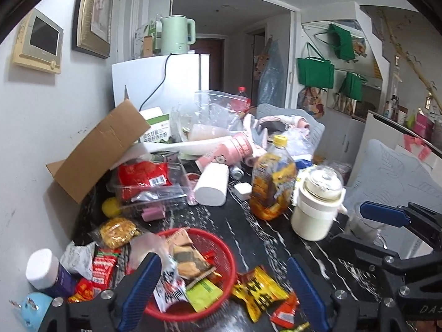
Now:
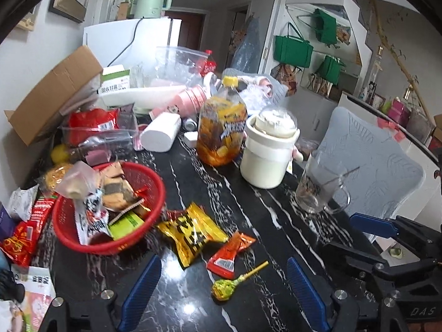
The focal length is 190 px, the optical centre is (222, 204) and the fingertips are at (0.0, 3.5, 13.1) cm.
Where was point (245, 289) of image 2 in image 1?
out of view
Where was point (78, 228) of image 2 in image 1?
[155, 294]
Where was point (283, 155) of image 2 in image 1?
[330, 215]
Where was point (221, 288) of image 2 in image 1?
out of view
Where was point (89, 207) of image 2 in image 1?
[166, 278]
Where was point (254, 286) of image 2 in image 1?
[308, 331]
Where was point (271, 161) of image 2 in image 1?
[320, 220]
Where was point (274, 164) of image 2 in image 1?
[323, 222]
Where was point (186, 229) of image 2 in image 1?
[255, 292]
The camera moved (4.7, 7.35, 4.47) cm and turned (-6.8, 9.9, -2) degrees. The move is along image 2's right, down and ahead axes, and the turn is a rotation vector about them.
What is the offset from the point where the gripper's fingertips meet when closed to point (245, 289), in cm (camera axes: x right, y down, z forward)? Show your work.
In image 1: out of view, so can't triangulate
Estimated depth ≈ 23.3 cm
Right of the camera ≈ 3.1 cm
Down from the camera ≈ 11.2 cm
Offset = (right, down, depth) − fingertips = (3.1, 11.2, 23.3) − (0.0, 3.5, 13.1) = (3.1, 7.7, 10.2) cm
Between the fingers? no
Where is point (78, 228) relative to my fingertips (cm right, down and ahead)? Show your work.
In image 1: (155, 294)
Lens distortion: too large to triangulate
Estimated depth ≈ 20.6 cm
Right of the camera ≈ -19.8 cm
Down from the camera ≈ 3.2 cm
Offset = (right, down, depth) − fingertips = (-19.8, 3.2, 20.6) − (0.0, 3.5, 13.1) = (-19.8, -0.3, 7.5) cm
Between the fingers? no
